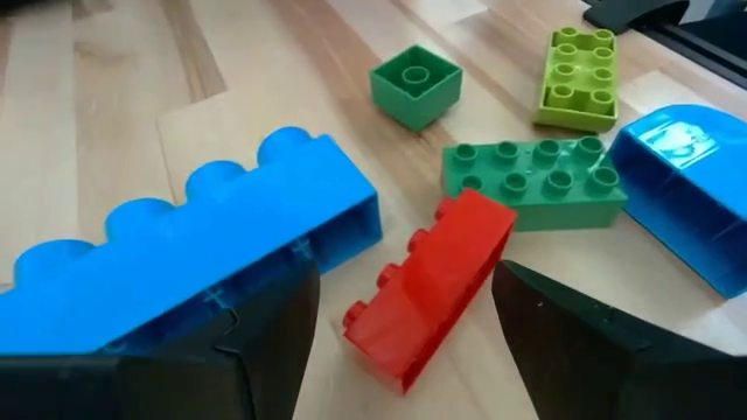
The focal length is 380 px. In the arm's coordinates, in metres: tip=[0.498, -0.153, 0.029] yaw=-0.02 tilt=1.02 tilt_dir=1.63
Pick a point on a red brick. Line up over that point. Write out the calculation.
Red brick: pixel (426, 291)
Where the gripper would land: (411, 288)
Gap right in the image ≈ 0.004 m
Gap up in the image ≈ -0.002 m
Image right, in the arm's axes = (cos(yaw), sin(yaw)) = (cos(-0.02), sin(-0.02)) = (1.000, -0.020)
Image up, in the arm's axes = (-sin(yaw), cos(yaw)) = (0.020, 1.000)
Move = gap right × image right + gap up × image up = 0.004 × (1.000, -0.020) + (-0.002) × (0.020, 1.000) = (0.004, -0.002) m
Target = tip + move = (0.498, -0.153) + (0.004, -0.002) = (0.502, -0.155) m
Length of the move = √(0.004² + (-0.002)²) = 0.004 m
Lined up before the move (within 0.02 m)? 0.004 < 0.02, so yes
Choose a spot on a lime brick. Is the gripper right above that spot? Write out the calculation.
Lime brick: pixel (579, 76)
Where the gripper would land: (411, 288)
Gap right in the image ≈ 0.085 m
Gap up in the image ≈ 0.107 m
Image right, in the arm's axes = (cos(yaw), sin(yaw)) = (cos(-0.02), sin(-0.02)) = (1.000, -0.020)
Image up, in the arm's axes = (-sin(yaw), cos(yaw)) = (0.020, 1.000)
Move = gap right × image right + gap up × image up = 0.085 × (1.000, -0.020) + 0.107 × (0.020, 1.000) = (0.087, 0.105) m
Target = tip + move = (0.498, -0.153) + (0.087, 0.105) = (0.585, -0.048) m
Length of the move = √(0.087² + 0.105²) = 0.136 m
Lined up (within 0.02 m)? 0.136 ≥ 0.02, so no
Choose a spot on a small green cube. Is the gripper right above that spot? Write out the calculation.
Small green cube: pixel (416, 85)
Where the gripper would land: (411, 288)
Gap right in the image ≈ 0.008 m
Gap up in the image ≈ 0.107 m
Image right, in the arm's axes = (cos(yaw), sin(yaw)) = (cos(-0.02), sin(-0.02)) = (1.000, -0.020)
Image up, in the arm's axes = (-sin(yaw), cos(yaw)) = (0.020, 1.000)
Move = gap right × image right + gap up × image up = 0.008 × (1.000, -0.020) + 0.107 × (0.020, 1.000) = (0.010, 0.107) m
Target = tip + move = (0.498, -0.153) + (0.010, 0.107) = (0.508, -0.046) m
Length of the move = √(0.010² + 0.107²) = 0.107 m
Lined up (within 0.02 m)? 0.107 ≥ 0.02, so no
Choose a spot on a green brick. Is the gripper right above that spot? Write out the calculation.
Green brick: pixel (531, 181)
Where the gripper would land: (411, 288)
Gap right in the image ≈ 0.047 m
Gap up in the image ≈ 0.045 m
Image right, in the arm's axes = (cos(yaw), sin(yaw)) = (cos(-0.02), sin(-0.02)) = (1.000, -0.020)
Image up, in the arm's axes = (-sin(yaw), cos(yaw)) = (0.020, 1.000)
Move = gap right × image right + gap up × image up = 0.047 × (1.000, -0.020) + 0.045 × (0.020, 1.000) = (0.048, 0.044) m
Target = tip + move = (0.498, -0.153) + (0.048, 0.044) = (0.546, -0.109) m
Length of the move = √(0.048² + 0.044²) = 0.065 m
Lined up (within 0.02 m)? 0.065 ≥ 0.02, so no
